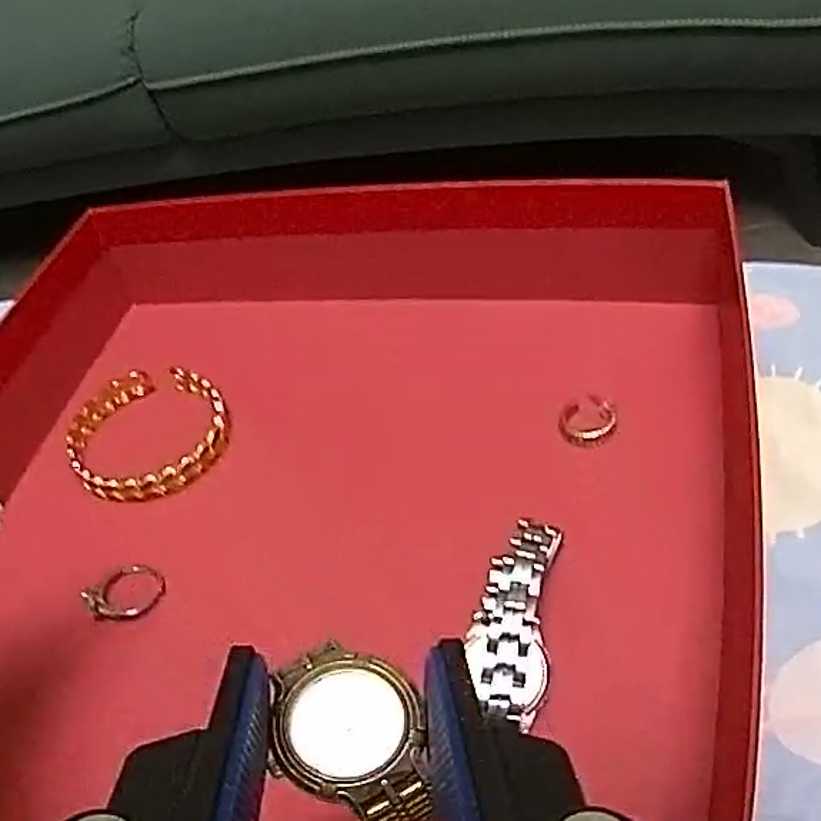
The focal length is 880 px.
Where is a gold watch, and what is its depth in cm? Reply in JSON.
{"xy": [344, 721], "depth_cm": 11.8}
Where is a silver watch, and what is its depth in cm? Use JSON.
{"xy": [503, 644], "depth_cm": 20.2}
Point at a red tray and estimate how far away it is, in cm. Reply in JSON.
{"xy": [400, 347], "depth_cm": 30.2}
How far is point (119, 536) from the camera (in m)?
0.274
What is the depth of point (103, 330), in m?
0.343
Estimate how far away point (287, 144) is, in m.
0.872
